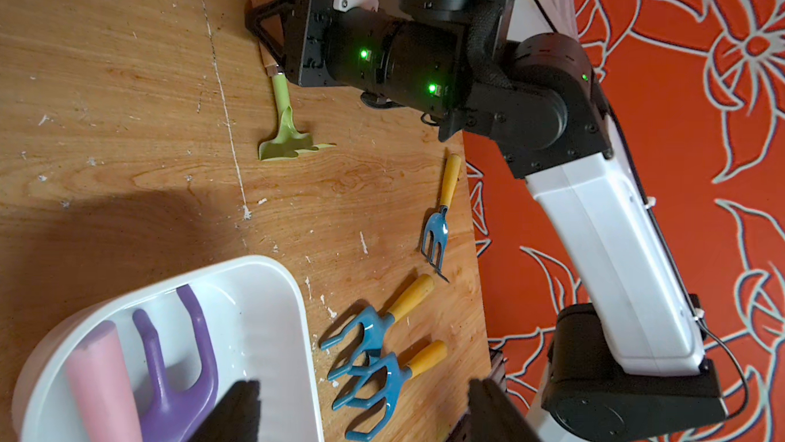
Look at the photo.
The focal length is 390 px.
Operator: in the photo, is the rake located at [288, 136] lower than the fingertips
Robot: No.
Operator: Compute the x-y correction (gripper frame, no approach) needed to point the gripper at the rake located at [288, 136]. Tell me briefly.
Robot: Move the gripper 3 inches left and 2 inches down.
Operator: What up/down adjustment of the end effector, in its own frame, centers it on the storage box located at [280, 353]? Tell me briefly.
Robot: It's 6 inches down.
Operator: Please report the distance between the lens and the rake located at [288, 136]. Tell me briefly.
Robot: Its depth is about 15 inches.
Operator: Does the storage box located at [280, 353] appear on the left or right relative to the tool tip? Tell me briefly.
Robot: Left, as far as I can tell.
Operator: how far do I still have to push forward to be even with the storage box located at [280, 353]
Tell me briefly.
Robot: Around 6 inches forward.
